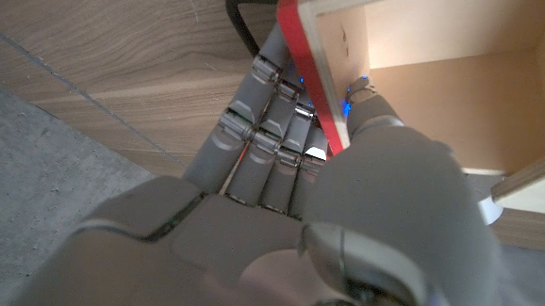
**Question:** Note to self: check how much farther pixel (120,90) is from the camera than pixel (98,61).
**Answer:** Approx. 4.9 cm.

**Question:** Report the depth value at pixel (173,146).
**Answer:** Approx. 48.2 cm.

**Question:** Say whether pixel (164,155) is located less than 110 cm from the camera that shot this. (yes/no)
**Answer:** Yes.

